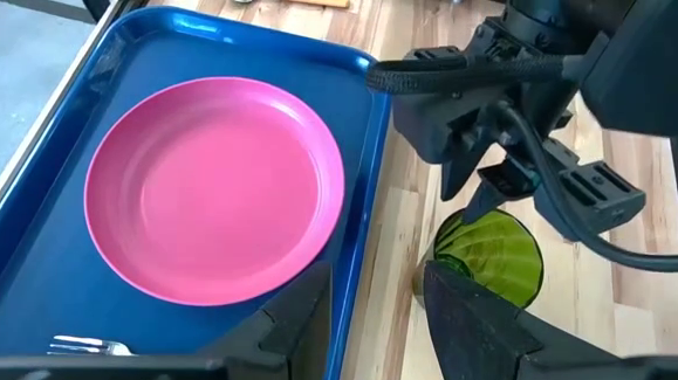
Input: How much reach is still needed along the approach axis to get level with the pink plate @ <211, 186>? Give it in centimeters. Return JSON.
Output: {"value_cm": 29.6}
